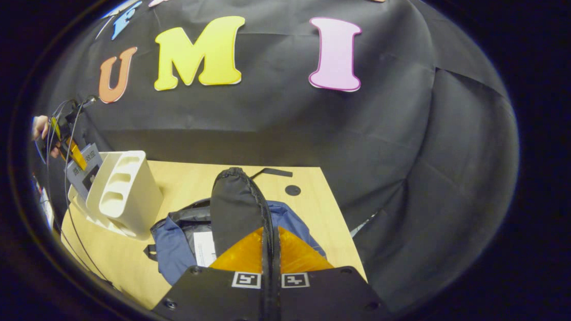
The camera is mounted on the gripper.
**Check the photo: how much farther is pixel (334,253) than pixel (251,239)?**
256mm

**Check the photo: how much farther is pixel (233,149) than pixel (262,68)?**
168mm

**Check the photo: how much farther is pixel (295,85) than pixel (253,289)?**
438mm

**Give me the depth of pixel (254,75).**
466mm

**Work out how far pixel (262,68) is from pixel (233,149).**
351mm

